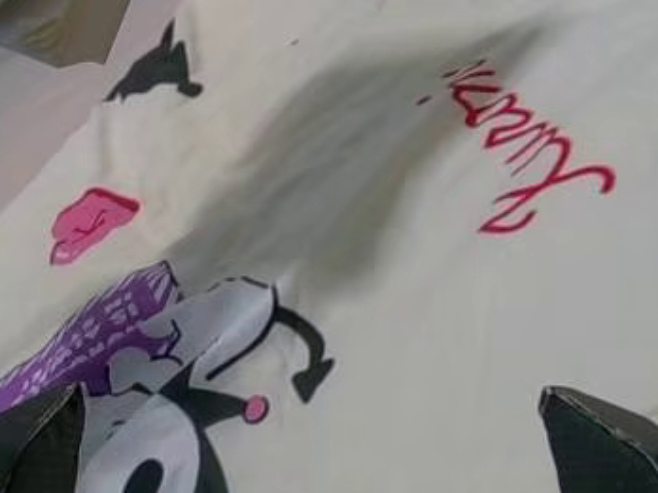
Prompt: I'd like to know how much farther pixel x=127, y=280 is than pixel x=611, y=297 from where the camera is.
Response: 17.9 cm.

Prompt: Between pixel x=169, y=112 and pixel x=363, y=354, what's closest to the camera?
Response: Pixel x=363, y=354.

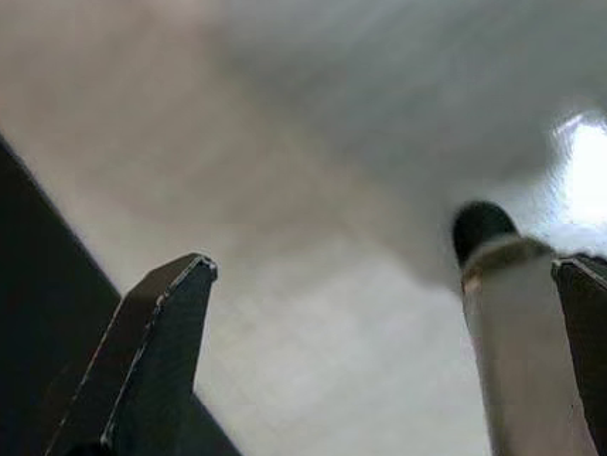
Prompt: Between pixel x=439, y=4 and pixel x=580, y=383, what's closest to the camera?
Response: Pixel x=580, y=383.

